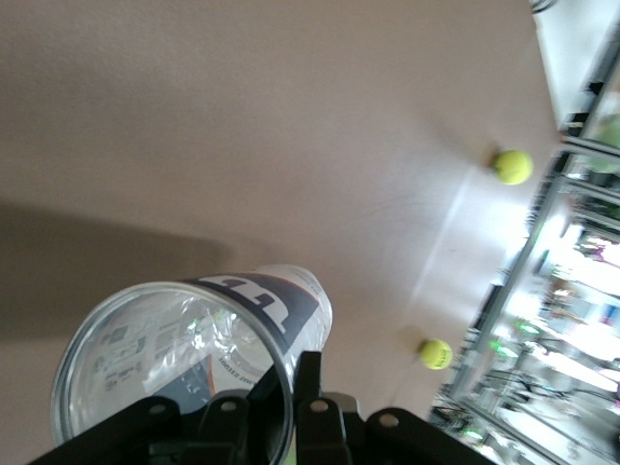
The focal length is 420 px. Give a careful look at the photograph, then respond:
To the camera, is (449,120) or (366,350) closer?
(449,120)

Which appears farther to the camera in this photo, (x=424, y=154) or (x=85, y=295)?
(x=424, y=154)

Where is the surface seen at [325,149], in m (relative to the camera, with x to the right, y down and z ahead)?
(0.014, -0.077, 0.388)

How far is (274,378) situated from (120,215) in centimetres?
17.2

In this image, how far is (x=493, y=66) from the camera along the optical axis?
61.6 centimetres

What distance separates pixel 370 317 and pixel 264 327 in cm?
52.7

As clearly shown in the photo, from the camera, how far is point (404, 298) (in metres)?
0.738

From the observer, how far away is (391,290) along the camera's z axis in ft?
2.212

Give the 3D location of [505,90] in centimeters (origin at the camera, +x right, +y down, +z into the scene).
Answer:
(33.2, -24.2, 69.7)

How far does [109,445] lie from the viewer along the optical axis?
100mm

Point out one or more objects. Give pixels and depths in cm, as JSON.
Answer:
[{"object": "can", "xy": [189, 334], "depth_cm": 22.7}]

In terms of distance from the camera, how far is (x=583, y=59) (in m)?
0.998

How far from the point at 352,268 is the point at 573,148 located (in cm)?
99.4

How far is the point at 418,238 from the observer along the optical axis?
0.672 meters

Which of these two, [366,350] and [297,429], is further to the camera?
[366,350]

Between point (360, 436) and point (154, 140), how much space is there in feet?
0.698

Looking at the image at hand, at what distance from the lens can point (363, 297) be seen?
0.596m

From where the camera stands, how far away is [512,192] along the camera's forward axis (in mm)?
1054
